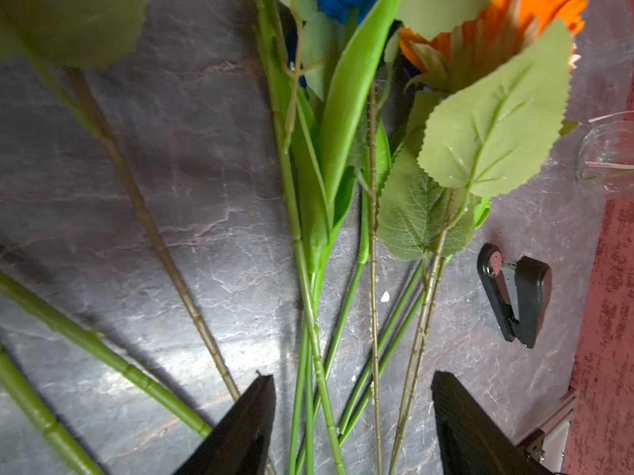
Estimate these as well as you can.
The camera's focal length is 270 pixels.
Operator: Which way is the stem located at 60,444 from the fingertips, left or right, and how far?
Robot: left 12.2 cm
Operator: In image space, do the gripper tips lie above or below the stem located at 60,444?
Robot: above
